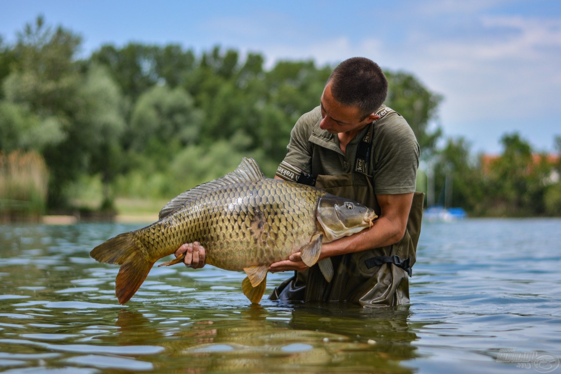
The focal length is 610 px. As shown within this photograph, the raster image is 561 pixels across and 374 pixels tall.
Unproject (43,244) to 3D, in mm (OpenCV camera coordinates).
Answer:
(-4563, 1115, 11633)

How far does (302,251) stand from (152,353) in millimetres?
1202

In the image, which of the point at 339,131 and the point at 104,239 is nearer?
the point at 339,131

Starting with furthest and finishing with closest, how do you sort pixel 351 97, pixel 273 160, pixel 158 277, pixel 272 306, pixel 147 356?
pixel 273 160 → pixel 158 277 → pixel 272 306 → pixel 351 97 → pixel 147 356

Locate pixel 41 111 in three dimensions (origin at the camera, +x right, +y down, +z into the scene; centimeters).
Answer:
(-1121, -356, 2838)

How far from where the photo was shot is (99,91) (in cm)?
2953

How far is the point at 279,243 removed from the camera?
370 centimetres

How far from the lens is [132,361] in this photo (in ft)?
8.65

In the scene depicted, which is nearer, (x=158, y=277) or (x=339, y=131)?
(x=339, y=131)

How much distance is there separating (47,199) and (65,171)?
2.11 metres

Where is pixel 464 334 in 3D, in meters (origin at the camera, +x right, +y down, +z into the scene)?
(1.03, 0.82, 3.39)

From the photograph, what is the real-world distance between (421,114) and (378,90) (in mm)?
59880

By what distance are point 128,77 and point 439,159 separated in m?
35.8

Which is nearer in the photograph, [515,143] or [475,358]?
[475,358]

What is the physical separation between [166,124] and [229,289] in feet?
168

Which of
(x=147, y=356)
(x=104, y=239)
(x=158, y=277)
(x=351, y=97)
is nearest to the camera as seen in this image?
(x=147, y=356)

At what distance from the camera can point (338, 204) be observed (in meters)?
3.75

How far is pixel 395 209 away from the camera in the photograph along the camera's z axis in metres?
3.87

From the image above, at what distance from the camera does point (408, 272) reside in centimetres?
413

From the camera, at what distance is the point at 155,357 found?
2732 millimetres

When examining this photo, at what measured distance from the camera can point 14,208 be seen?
2105cm

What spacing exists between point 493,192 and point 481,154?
605 centimetres

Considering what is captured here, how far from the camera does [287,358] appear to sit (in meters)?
2.66
